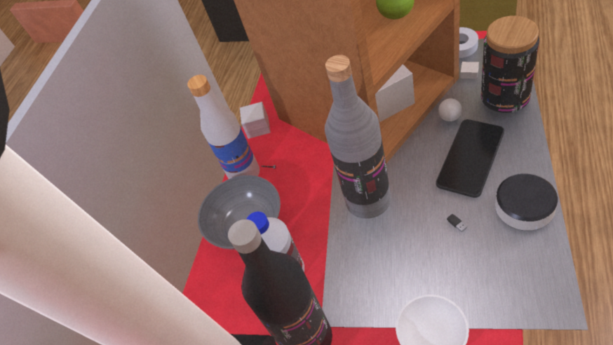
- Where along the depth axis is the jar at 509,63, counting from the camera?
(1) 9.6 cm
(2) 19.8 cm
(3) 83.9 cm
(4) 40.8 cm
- 3
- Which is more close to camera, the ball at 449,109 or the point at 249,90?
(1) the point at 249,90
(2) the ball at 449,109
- 2
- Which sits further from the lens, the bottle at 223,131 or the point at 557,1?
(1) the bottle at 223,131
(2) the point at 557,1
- 2
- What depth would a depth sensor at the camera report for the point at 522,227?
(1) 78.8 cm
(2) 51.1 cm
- 1
